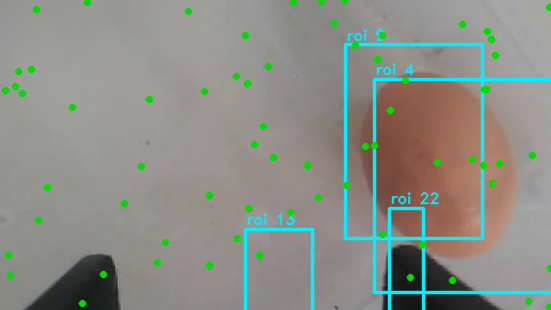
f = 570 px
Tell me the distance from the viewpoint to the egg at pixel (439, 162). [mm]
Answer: 165 mm.
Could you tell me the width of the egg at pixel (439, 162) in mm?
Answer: 46 mm.
